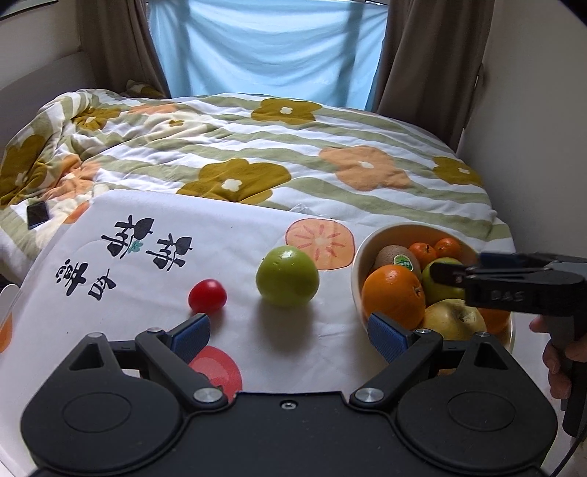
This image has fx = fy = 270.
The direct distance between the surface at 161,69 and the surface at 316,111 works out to 102 centimeters.
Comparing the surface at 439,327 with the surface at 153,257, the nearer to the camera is the surface at 439,327.
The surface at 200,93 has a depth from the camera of 136 centimeters.
